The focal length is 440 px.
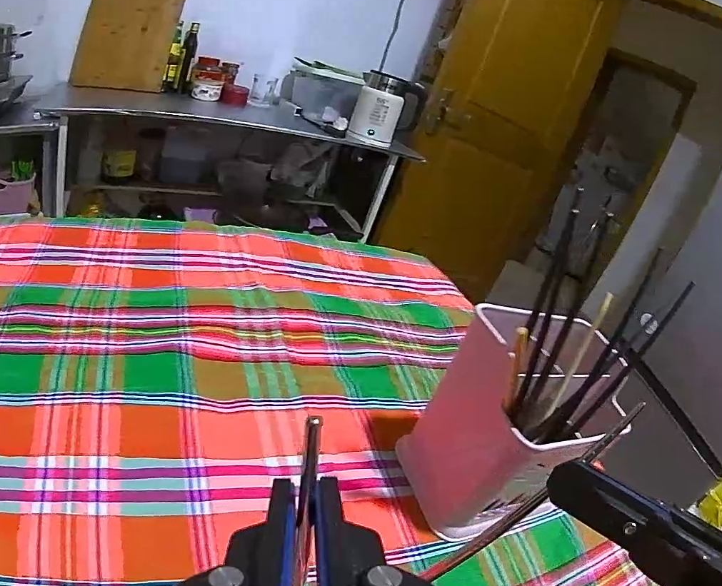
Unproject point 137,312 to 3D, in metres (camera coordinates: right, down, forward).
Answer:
(-0.194, 0.012, 0.350)

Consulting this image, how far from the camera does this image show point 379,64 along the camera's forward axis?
163.8 cm

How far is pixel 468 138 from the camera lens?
1.59 meters

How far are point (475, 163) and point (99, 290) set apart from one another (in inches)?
62.21

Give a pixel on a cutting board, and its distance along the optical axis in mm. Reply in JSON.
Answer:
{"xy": [130, 30], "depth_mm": 1107}

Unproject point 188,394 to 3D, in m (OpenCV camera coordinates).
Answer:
(-0.125, 0.072, 0.297)

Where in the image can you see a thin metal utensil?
(312,440)

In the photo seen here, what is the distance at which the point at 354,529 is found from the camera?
8.8 cm

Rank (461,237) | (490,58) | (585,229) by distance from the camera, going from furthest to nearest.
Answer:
(585,229), (461,237), (490,58)

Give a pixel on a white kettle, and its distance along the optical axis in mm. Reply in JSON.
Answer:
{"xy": [383, 108], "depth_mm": 1281}

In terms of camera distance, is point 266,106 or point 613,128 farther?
point 613,128

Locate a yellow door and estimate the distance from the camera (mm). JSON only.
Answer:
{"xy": [523, 101], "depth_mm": 1590}

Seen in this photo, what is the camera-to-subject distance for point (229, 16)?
127.3cm

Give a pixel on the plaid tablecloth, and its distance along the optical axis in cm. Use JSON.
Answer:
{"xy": [80, 387], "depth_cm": 26.1}

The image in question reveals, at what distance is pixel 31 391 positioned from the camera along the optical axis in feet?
0.79

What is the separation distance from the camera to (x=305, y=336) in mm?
401

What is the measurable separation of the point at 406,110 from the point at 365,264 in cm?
92.9

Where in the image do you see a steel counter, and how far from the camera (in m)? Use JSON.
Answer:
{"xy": [137, 108], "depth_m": 0.978}

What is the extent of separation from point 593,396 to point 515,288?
106.46 inches

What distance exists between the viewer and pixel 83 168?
119.5 centimetres

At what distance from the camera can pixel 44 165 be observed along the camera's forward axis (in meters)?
0.90

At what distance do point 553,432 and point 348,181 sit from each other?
60.22 inches

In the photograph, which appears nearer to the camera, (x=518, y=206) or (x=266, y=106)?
(x=266, y=106)
